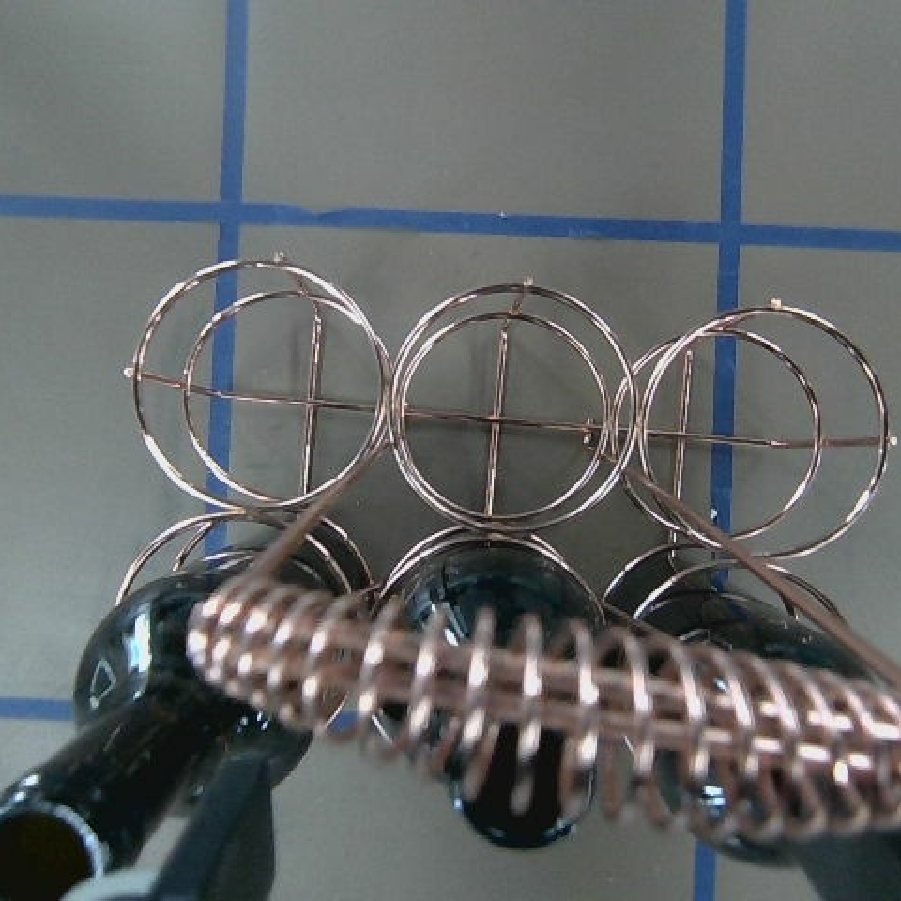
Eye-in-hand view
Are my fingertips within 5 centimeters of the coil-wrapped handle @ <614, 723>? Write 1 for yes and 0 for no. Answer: 0
